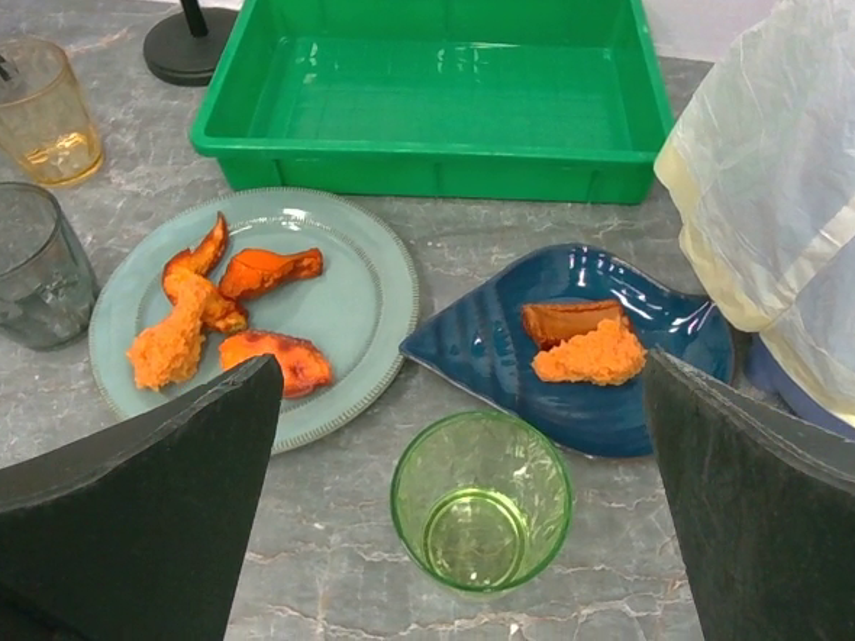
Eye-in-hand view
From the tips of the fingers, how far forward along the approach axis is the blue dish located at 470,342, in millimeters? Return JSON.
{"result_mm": 158}
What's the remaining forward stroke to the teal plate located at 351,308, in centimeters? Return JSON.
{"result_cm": 19.1}
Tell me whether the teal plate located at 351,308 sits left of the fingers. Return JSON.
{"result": true}
